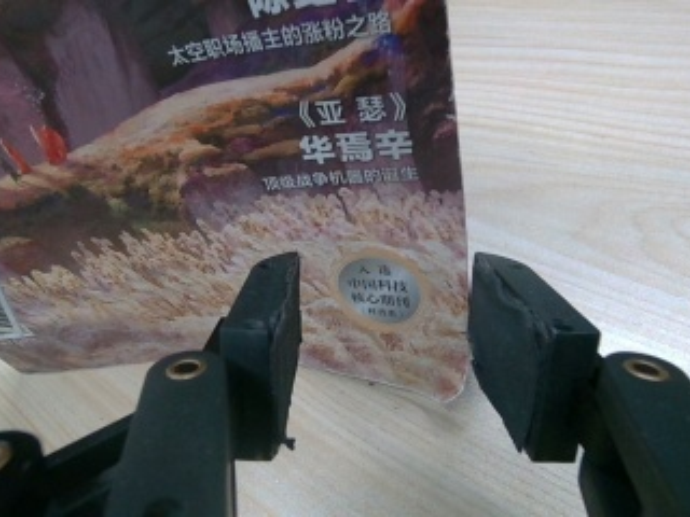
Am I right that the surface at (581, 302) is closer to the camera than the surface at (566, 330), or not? No
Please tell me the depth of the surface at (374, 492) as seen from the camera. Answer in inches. About 5.3 inches
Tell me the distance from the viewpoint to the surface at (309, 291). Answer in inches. About 4.7 inches
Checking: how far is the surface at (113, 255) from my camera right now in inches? About 4.9 inches
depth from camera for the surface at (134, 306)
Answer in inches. About 5.9 inches
